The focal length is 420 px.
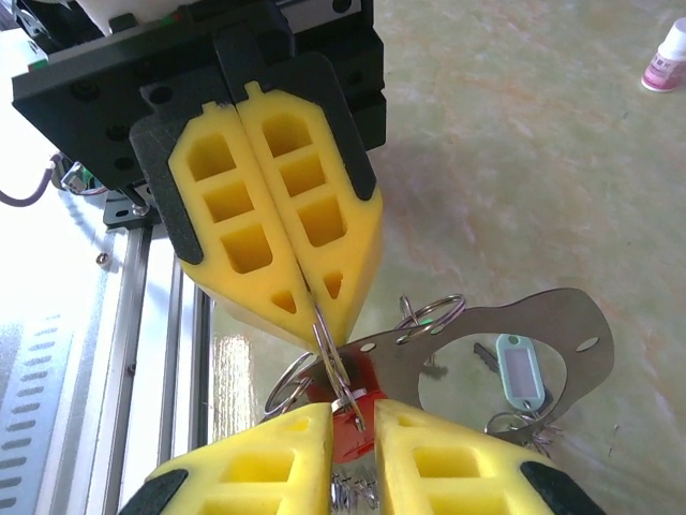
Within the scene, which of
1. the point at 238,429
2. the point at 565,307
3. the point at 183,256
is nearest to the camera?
the point at 183,256

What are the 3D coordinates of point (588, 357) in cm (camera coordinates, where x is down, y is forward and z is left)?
(3.5, 14.7, -8.6)

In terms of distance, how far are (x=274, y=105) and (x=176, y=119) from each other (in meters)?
0.024

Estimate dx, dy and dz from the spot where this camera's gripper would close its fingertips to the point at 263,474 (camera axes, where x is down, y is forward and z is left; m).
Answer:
(0.002, -0.020, 0.016)

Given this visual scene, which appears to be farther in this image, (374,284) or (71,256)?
(71,256)

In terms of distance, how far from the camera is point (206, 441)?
0.249 meters

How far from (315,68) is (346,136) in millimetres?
19

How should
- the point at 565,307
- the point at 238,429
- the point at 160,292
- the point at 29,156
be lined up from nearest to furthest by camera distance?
the point at 565,307 → the point at 238,429 → the point at 160,292 → the point at 29,156

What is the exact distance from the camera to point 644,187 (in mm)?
310

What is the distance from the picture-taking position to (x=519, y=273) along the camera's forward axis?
0.931 feet

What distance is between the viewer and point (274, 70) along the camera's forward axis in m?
0.103

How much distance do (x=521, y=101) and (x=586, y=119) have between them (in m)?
0.057

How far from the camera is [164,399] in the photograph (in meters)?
0.266

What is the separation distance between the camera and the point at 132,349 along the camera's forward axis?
11.31 inches

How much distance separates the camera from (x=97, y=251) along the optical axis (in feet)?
1.093

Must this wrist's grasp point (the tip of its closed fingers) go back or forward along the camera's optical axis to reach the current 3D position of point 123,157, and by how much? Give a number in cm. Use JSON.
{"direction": "forward", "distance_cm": 3.5}

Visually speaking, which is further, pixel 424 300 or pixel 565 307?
pixel 424 300

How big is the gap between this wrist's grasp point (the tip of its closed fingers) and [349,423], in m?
0.014

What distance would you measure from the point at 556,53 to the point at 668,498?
1.252 feet

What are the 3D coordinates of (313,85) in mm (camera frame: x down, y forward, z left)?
(-43, 103, 8)

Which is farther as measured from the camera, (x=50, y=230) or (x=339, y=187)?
(x=50, y=230)

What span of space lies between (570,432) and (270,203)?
0.723 feet

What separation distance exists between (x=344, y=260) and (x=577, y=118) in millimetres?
346

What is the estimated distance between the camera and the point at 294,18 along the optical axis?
12.5cm

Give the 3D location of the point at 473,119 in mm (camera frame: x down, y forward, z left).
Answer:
(-123, 370, -113)

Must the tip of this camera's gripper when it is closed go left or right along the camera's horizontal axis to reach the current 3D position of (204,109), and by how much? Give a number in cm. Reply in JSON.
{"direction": "left", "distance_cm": 3.7}

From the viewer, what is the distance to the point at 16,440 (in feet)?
0.855
